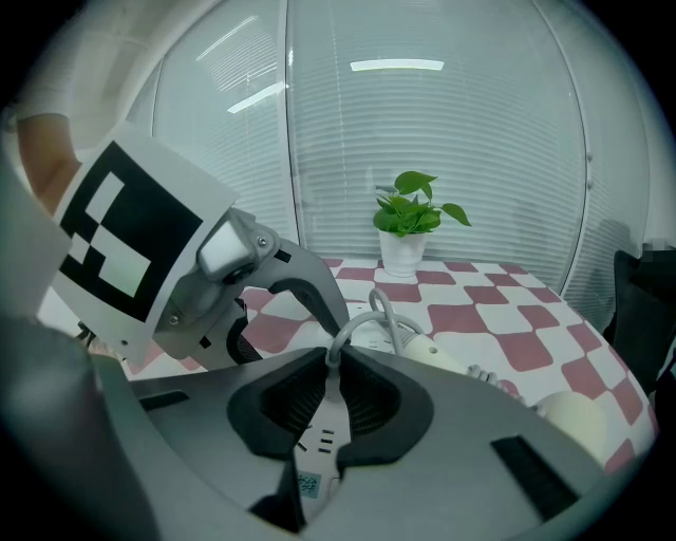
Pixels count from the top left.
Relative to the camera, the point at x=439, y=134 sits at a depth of 0.31 metres.
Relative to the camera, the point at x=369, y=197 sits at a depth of 0.43 metres.
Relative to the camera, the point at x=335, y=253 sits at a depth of 0.53 metres.
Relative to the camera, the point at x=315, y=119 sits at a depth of 0.37 metres.
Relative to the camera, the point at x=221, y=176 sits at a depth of 0.51 metres.
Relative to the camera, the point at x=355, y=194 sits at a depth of 0.44 metres.
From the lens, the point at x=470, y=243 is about 0.40 metres away.
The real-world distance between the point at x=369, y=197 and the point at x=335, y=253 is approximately 0.21 metres.
